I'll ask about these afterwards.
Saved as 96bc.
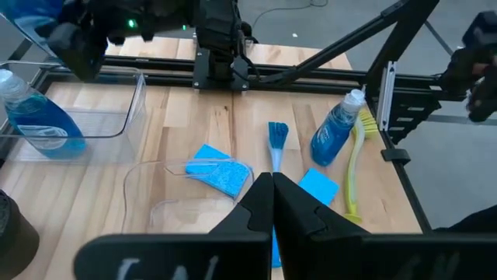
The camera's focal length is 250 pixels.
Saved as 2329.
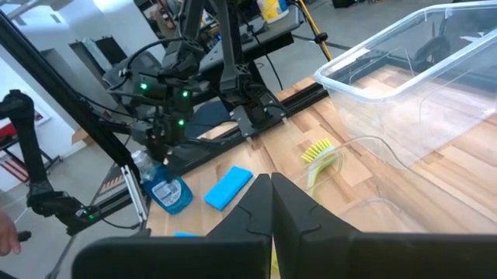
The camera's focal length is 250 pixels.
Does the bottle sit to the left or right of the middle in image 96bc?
right
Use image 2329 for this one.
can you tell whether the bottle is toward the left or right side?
left
